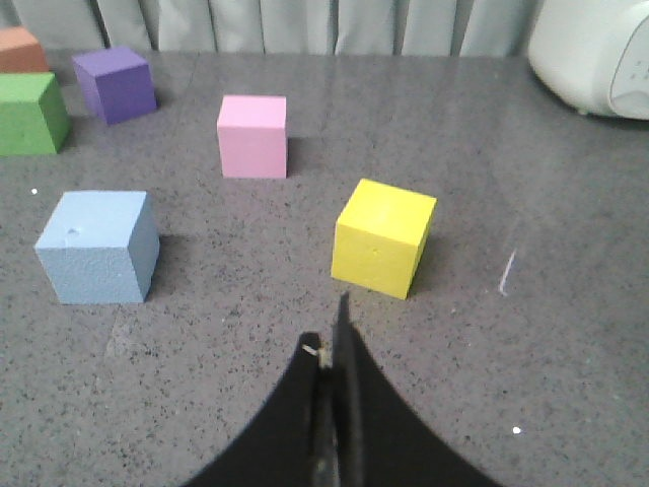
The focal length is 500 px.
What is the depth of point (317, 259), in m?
0.414
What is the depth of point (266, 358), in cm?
34.1
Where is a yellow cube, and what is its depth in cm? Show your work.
Position in the image: (383, 222)
Endpoints: (364, 286), (395, 187)
Size in the image = √((395 − 364)² + (286 − 187)²) = 104 px
True size ≈ 8.1 cm
Depth = focal length × true size / size in the image = 500 × 8.1 / 104 = 38.9 cm
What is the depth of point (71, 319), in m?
0.360
